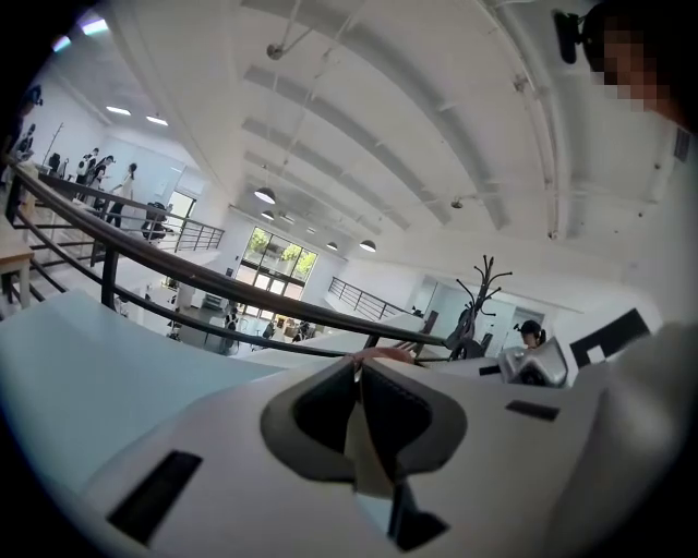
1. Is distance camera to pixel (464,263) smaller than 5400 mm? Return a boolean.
True
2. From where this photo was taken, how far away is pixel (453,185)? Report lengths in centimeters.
Approx. 268.3 cm
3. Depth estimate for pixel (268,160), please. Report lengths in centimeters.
Approx. 393.1 cm
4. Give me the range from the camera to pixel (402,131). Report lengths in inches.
Approx. 81.3 in
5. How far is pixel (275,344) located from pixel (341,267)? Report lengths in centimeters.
Approx. 691.0 cm
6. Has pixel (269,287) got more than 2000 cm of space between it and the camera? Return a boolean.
False
